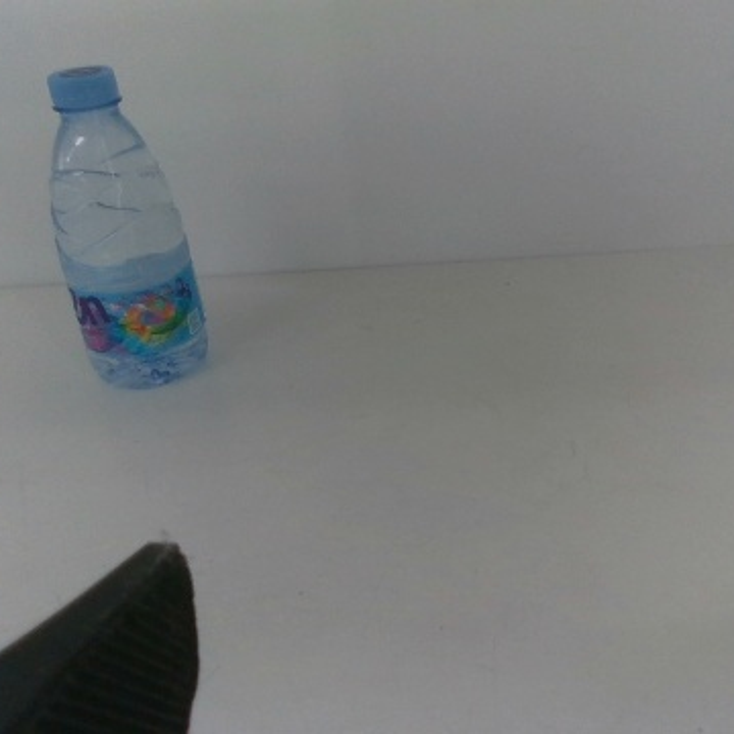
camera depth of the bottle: 0.476 m.
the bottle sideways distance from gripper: Left 0.164 m.
